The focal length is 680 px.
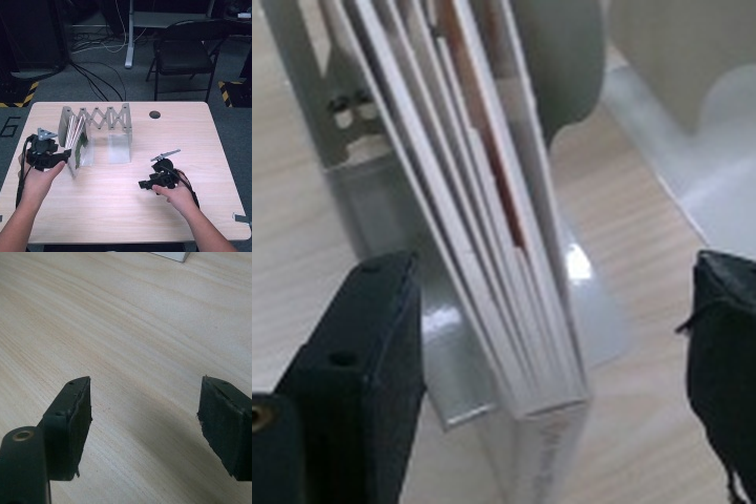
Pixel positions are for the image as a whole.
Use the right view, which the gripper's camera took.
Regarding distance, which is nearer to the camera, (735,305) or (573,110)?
(735,305)

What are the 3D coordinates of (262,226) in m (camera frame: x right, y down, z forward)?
(-0.110, -0.011, 0.308)

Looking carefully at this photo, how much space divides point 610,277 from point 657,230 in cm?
3.3

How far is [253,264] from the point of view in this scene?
0.30m

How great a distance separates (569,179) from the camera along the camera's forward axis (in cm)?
31.9

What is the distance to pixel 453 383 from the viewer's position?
0.27m

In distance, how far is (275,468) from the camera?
0.06 metres

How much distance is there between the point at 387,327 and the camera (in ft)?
0.28

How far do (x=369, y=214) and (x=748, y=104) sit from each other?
0.635ft

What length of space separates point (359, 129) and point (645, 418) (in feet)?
0.59

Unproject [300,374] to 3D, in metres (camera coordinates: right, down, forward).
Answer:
(-0.023, 0.014, 0.075)

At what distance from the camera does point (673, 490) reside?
0.804ft

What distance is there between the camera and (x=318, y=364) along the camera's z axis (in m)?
0.07

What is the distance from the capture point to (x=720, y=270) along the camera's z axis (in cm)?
10.3

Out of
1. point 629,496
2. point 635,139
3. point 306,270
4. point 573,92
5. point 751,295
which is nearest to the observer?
point 751,295

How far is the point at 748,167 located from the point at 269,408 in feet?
0.95

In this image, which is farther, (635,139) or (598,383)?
(635,139)
